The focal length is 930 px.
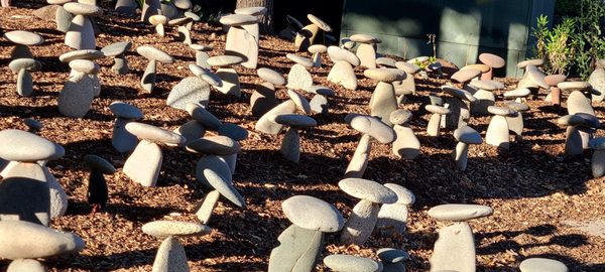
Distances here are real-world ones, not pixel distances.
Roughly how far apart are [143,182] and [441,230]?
79.8 inches

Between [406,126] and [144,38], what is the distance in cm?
316

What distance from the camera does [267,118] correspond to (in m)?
7.81

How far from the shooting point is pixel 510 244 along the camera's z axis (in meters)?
7.10

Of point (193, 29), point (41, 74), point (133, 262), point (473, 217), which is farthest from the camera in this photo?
point (193, 29)

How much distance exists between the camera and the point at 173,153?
691cm

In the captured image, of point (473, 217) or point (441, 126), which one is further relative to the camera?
point (441, 126)

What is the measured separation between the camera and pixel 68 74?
27.0ft

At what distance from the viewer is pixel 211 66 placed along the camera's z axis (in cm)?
918

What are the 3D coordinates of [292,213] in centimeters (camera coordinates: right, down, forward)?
(-5, 44, 534)

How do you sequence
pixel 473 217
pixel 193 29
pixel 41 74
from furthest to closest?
pixel 193 29 > pixel 41 74 > pixel 473 217

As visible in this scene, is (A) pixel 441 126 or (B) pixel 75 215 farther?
(A) pixel 441 126

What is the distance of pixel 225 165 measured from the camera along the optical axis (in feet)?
20.7

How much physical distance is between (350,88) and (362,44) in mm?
1136

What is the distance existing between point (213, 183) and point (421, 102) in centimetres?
455

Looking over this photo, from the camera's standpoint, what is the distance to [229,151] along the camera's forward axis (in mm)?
6324

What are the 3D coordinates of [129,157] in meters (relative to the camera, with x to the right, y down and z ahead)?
(-1.18, 0.15, 6.37)

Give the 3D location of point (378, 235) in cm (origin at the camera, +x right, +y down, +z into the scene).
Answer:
(54, 71, 663)

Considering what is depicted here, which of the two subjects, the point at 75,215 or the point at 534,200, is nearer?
the point at 75,215

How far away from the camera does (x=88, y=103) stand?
24.0 feet

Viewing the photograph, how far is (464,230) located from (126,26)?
5.38 m

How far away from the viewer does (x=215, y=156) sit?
6.42 metres

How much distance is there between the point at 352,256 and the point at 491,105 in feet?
17.0
